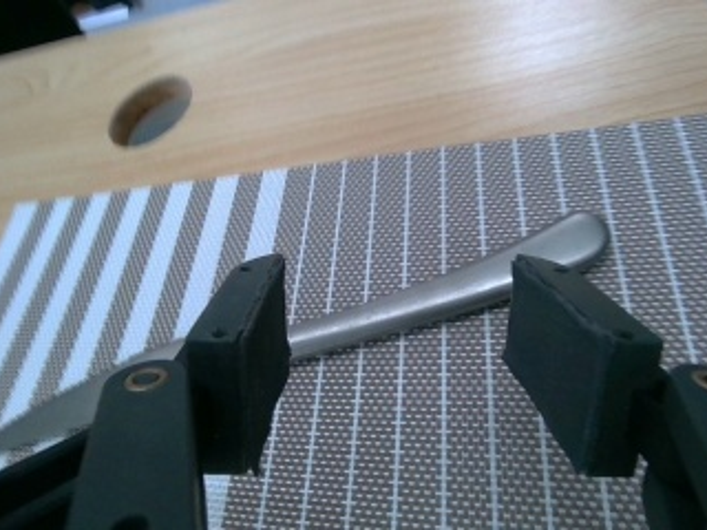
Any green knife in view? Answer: No.
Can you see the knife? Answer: Yes.
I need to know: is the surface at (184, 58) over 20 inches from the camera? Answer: No.
